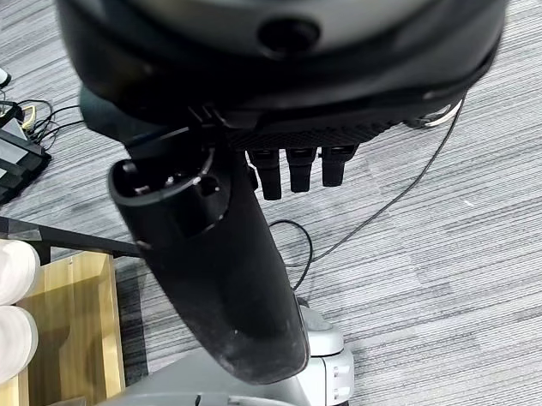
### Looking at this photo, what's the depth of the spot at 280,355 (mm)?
90 mm

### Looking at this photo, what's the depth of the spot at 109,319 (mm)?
490 mm

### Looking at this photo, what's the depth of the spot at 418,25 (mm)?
44 mm

